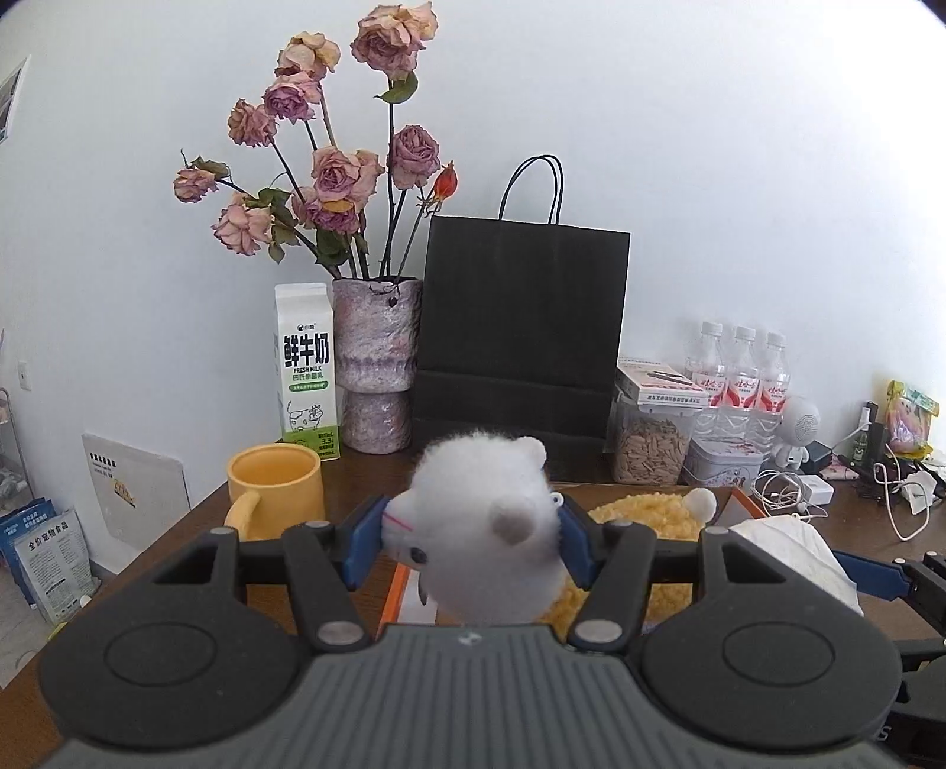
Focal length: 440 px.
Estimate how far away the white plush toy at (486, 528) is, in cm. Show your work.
True size ≈ 5.3 cm
Opposite edges: (382, 536), (559, 524)
Size in pixels = √((559 - 382)² + (536 - 524)²) = 177 px
Depth = focal length × true size / size in pixels = 440 × 5.3 / 177 = 13.2 cm
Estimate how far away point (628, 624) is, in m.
0.06
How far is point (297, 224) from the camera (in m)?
0.56
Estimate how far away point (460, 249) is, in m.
0.53
